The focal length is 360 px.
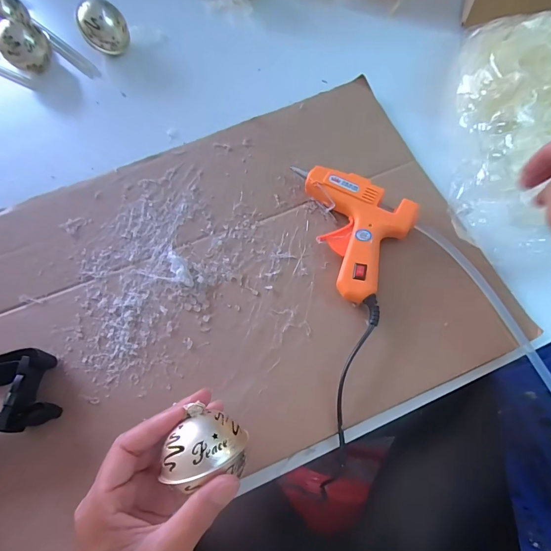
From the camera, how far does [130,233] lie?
37.4 centimetres

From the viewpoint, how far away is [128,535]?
0.700 feet

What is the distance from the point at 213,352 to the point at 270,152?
0.220m

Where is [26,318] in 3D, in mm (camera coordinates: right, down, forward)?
(-236, 41, 351)

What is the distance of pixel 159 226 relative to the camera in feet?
1.231

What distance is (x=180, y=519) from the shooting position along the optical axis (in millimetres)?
208

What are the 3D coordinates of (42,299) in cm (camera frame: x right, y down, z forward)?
(-22.4, 2.4, 35.6)

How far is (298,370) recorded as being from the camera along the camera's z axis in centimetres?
31.2

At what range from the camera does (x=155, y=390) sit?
317 mm

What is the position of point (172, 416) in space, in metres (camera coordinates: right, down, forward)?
(-0.068, 0.094, 0.239)

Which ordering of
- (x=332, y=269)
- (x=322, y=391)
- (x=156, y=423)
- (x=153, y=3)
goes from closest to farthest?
(x=156, y=423) < (x=322, y=391) < (x=332, y=269) < (x=153, y=3)

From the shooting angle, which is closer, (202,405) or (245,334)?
(202,405)

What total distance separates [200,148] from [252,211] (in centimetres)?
10.0

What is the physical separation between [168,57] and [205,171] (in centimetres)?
19.7

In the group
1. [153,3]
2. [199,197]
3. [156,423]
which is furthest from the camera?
[153,3]

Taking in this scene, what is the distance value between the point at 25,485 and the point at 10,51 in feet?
1.554

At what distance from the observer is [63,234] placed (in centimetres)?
37.9

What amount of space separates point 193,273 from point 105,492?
0.622ft

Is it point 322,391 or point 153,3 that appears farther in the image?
point 153,3

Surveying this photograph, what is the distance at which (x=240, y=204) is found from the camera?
0.380 metres

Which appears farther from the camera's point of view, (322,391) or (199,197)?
(199,197)

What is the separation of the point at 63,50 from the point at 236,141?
0.263 metres

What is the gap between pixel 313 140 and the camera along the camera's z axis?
39.9 cm
